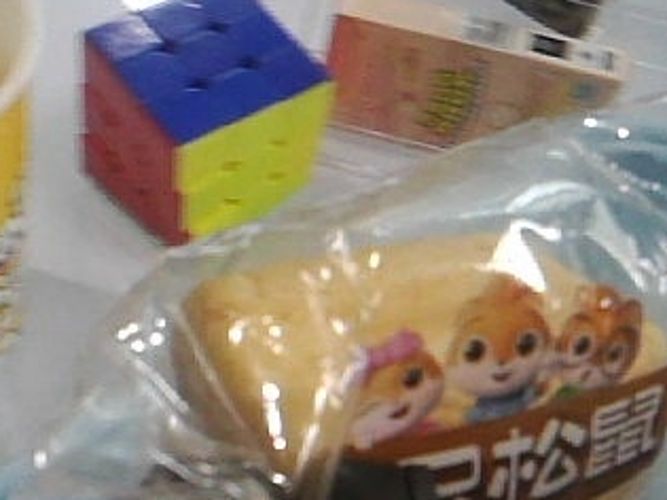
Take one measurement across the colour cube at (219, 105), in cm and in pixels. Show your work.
True span ≈ 13.6 cm
Endpoints: (85, 154), (325, 68)
Span in pixels = sqrt((325 - 85)^2 + (154 - 68)^2) = 255 px
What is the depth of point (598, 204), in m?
0.15
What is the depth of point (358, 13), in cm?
54.0
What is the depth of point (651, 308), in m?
0.14
